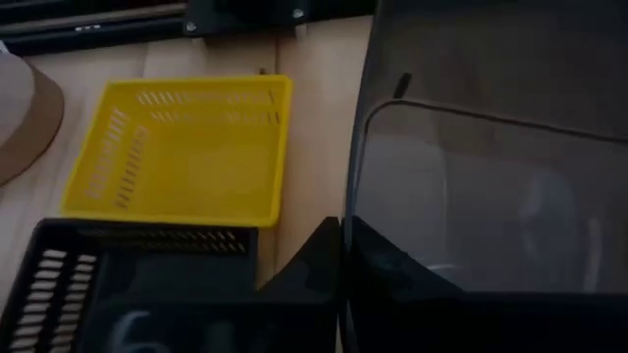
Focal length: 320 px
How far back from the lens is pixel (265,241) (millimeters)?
Roughly 260 mm.

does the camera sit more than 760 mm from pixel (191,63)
No.

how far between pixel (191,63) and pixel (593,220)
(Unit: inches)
Roughly 15.5 in.

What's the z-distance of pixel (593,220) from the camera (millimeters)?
Roughly 228 mm.

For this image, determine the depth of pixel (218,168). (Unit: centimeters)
Roughly 28.7 cm.

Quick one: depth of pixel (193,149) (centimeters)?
Roughly 29.7 cm.

